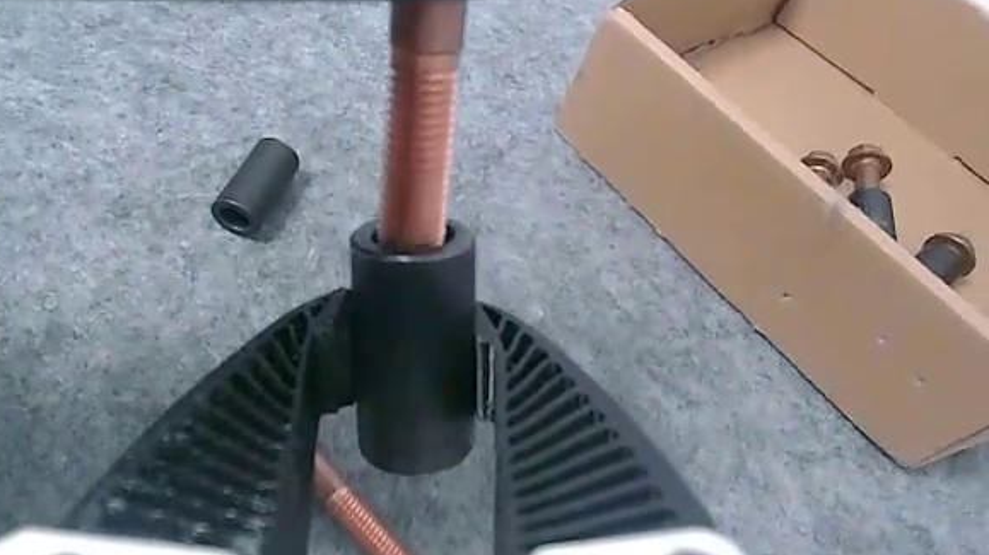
Q1. Measure the width of the loose sleeve near (257, 188) from the image. No need to be exact.
A1. 18 millimeters

Q2. Between the loose sleeve near (257, 188) and the loose bolt, what's closest to the camera?
Options: the loose bolt | the loose sleeve
A2. the loose bolt

Q3. What's the biggest dimension of the loose sleeve near (257, 188)?
Options: 5 millimeters | 38 millimeters | 19 millimeters | 9 millimeters
A3. 38 millimeters

Q4. camera to the black sleeve near (410, 407) distance pls
Options: 56 millimeters | 122 millimeters | 265 millimeters | 575 millimeters
A4. 122 millimeters

